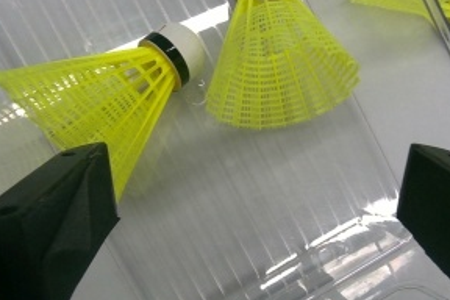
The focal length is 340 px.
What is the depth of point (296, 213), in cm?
18.2
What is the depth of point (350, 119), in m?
0.184
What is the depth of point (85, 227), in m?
0.082
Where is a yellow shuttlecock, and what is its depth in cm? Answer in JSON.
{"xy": [285, 77], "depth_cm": 16.7}
